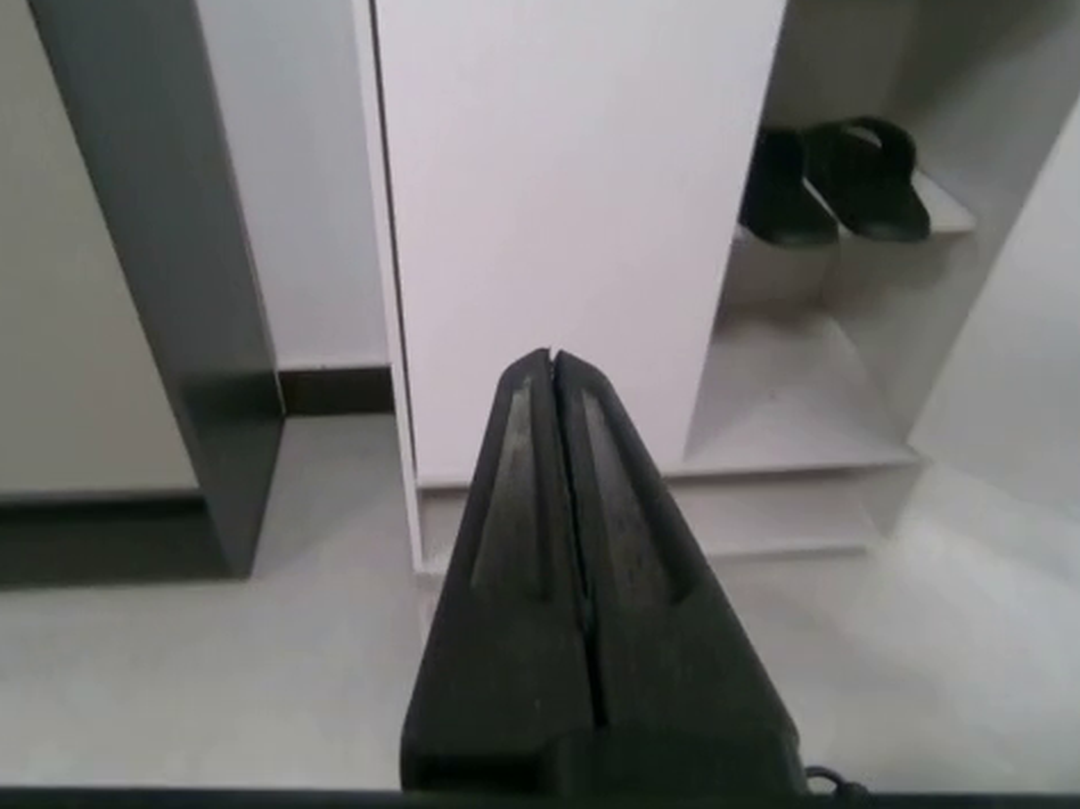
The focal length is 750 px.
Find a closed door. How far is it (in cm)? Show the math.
Pixel: (577, 194)
Endpoints: (399, 237), (732, 237)
Apparent size = 732 - 399 = 333 px
True size ≈ 21.4 cm
Distance = focal length * true size / apparent size = 750 * 21.4 / 333 = 48.2 cm
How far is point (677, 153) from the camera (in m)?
0.446
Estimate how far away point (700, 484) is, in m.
0.721
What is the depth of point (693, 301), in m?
0.516
